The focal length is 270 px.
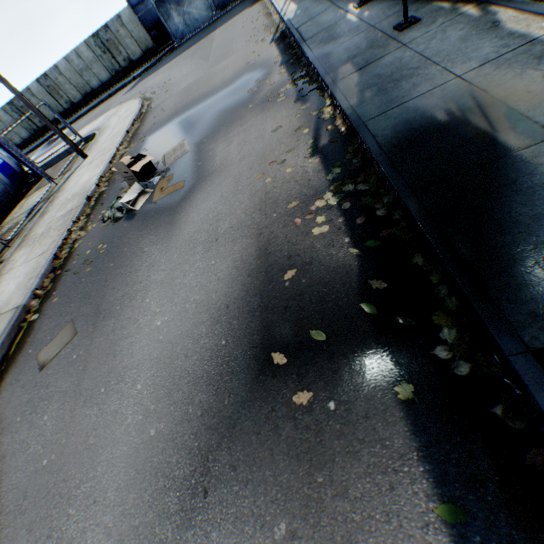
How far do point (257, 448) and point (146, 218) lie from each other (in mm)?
5424

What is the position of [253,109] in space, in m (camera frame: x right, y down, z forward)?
(-0.48, -4.28, 7.16)

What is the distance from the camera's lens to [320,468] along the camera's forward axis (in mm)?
2146

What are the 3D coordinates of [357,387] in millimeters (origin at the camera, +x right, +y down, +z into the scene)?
(741, 999, 2359)

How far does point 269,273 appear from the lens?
11.7 ft

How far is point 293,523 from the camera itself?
203 cm

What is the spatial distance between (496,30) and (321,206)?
3811 millimetres

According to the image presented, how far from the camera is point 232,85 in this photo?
928 centimetres

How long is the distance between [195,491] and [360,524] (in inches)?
57.1

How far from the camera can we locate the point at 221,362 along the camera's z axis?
3115 millimetres

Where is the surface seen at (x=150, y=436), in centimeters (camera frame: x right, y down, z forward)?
(-133, 180, 298)

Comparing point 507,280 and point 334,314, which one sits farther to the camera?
point 334,314

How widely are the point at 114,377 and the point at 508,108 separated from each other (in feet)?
19.5

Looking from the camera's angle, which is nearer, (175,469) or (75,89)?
(175,469)

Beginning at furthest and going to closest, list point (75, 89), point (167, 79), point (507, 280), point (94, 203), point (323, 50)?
1. point (75, 89)
2. point (167, 79)
3. point (94, 203)
4. point (323, 50)
5. point (507, 280)

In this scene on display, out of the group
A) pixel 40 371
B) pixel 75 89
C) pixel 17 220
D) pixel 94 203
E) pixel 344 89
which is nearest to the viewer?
pixel 40 371

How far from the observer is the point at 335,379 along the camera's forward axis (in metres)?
2.47

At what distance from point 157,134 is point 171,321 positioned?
8.72 metres

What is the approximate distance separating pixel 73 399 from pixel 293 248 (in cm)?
376

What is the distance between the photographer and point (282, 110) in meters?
6.30

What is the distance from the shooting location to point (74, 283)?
5945 mm

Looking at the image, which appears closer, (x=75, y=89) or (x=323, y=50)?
(x=323, y=50)

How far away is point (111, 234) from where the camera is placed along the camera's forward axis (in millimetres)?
6578
